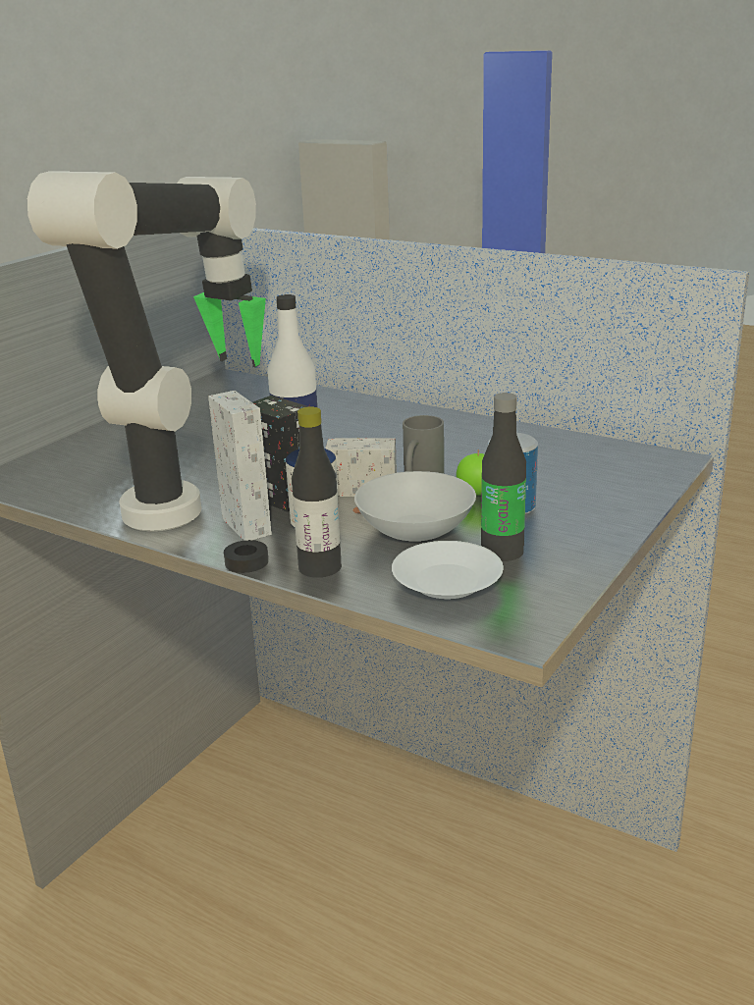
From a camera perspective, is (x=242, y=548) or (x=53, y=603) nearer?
(x=242, y=548)

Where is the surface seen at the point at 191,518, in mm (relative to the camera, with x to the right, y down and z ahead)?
(-282, 25, 1550)

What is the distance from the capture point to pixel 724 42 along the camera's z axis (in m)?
5.374

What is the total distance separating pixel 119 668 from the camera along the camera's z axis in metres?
2.155

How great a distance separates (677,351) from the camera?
170.6cm

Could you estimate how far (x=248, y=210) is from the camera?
5.349 ft

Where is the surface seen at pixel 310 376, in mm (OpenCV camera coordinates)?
(-105, -200, 1608)

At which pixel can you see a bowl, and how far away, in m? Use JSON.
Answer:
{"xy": [415, 503], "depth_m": 1.555}

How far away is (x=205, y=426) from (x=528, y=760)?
1024mm

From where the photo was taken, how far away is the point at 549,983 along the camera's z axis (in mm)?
1845

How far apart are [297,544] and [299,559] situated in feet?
0.077

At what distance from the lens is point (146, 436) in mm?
1487

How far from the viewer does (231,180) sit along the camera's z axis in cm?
158.4

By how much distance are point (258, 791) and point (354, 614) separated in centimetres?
117.4

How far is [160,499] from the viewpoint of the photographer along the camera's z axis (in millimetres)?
1534

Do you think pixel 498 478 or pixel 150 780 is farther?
pixel 150 780

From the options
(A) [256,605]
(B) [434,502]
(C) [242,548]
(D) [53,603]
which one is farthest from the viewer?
(A) [256,605]

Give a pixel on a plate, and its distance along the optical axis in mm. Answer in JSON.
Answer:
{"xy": [447, 568], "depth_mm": 1387}

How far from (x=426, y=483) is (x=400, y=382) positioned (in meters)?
0.521
